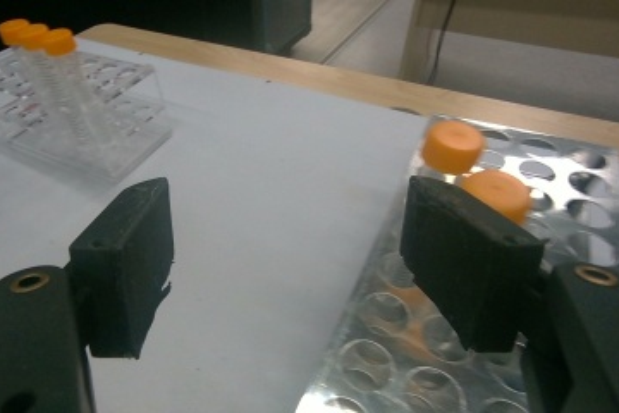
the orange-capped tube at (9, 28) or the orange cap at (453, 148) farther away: orange-capped tube
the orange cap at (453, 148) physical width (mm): 19
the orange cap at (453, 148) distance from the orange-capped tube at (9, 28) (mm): 301
